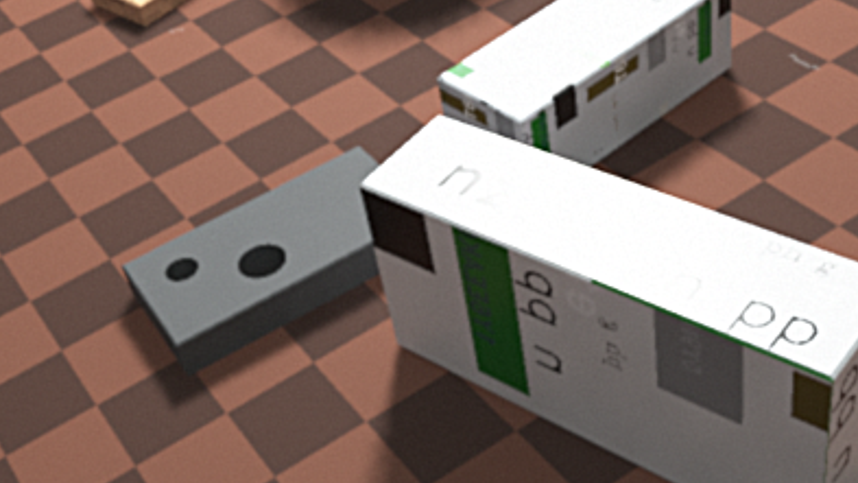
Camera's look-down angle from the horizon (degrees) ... 41
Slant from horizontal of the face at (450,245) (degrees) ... 90
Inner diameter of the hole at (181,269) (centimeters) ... 0.9
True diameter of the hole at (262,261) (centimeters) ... 1.3
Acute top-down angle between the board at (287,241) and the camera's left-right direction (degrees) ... 32
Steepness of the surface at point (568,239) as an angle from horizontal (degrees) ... 0
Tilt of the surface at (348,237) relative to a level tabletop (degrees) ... 0
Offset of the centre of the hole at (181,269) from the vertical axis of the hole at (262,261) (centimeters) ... 2.1
